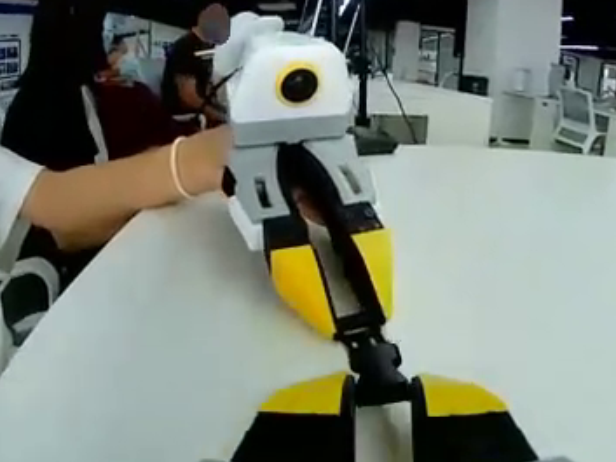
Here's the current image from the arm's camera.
[request] Find the distance between pixel (454, 35) and the camera. I need it in feet. A rough figure will do.
[reply] approximately 16 feet
[request] Find the distance between pixel (494, 28) and the camera. I need it in feet. A rough figure will do.
[reply] approximately 12 feet
[request] Find the distance between pixel (588, 68) and the camera. I need it in feet. A rough figure will do.
[reply] approximately 13 feet
[request] Find the distance between pixel (557, 135) and the camera. I need it in feet. A rough figure will do.
[reply] approximately 9 feet
[request] Pixel (311, 407) nearer to the lens than pixel (485, 370)?
[reply] yes
